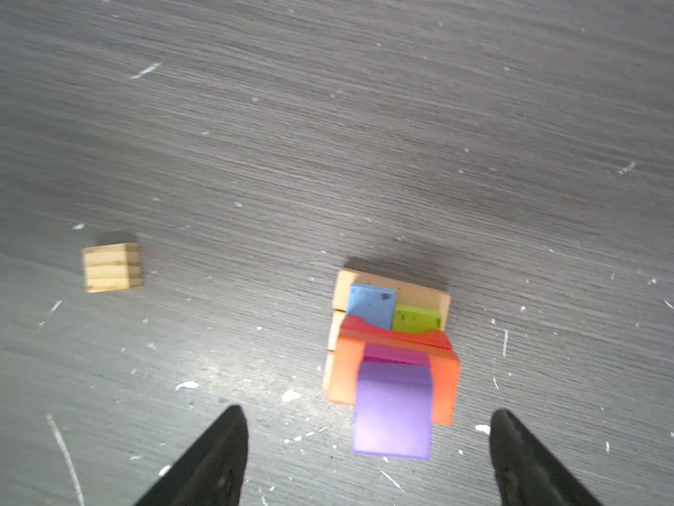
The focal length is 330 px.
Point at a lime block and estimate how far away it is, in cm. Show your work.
Pixel: (418, 320)
Edges: (393, 316), (441, 325)
Size in the image = sqrt((441 - 393)^2 + (325 - 316)^2) = 49 px
Physical size: about 2.9 cm
Depth = focal length * physical size / size in the image = 330 * 2.9 / 49 = 19.5 cm
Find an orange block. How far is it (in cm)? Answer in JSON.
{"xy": [447, 383], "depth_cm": 15.6}
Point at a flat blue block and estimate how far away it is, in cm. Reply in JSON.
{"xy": [371, 303], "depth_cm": 20.3}
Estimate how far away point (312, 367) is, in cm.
23.4
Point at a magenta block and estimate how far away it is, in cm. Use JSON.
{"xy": [394, 353], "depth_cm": 15.0}
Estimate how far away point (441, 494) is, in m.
0.230
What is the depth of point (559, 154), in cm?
22.5
